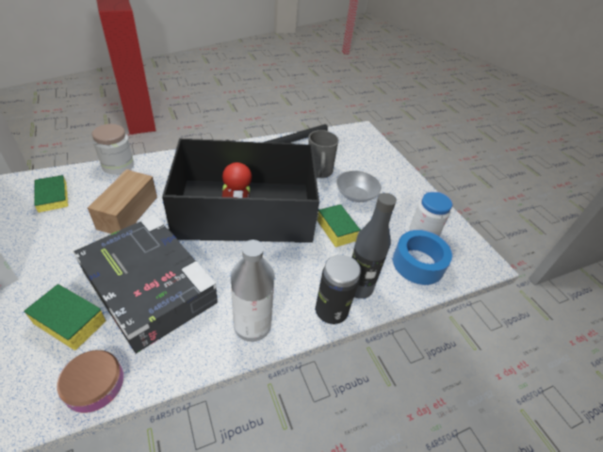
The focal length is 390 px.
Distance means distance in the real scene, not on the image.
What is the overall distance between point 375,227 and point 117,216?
0.50 meters

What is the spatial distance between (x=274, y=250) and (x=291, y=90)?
216.1cm

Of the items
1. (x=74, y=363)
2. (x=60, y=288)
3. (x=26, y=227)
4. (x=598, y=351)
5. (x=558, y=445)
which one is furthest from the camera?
(x=598, y=351)

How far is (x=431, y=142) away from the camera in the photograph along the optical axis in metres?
2.41

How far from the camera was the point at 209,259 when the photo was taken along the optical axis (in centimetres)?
78.8

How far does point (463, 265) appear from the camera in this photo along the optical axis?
839mm

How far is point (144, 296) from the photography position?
0.64m

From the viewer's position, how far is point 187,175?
3.087 ft

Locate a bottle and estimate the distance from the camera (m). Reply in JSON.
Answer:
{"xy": [252, 294], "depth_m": 0.570}

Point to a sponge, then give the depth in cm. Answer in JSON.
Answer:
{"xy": [337, 225], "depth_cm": 83.6}

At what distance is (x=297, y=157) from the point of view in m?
0.92

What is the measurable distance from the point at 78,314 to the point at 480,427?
1.21m

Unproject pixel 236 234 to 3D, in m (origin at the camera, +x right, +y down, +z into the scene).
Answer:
(-0.135, 0.019, 0.815)

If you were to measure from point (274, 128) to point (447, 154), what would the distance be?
1.04 metres

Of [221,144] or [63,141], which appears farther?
[63,141]

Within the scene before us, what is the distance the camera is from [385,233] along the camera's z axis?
644mm

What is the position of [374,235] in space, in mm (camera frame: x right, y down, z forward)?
(121, 16, 644)

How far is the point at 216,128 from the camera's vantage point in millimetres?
2308

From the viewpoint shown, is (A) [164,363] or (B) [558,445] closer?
(A) [164,363]
